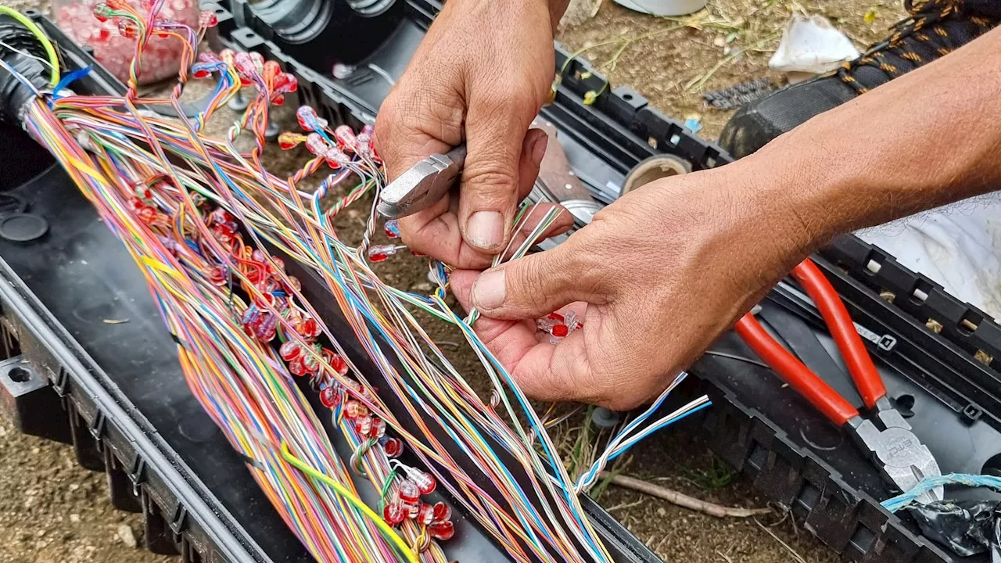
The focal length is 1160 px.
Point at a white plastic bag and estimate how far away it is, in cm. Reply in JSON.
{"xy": [811, 46], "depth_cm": 87.3}
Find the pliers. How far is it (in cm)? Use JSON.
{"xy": [868, 381], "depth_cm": 57.1}
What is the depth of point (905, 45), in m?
0.768
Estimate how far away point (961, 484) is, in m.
0.550
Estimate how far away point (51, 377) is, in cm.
52.9
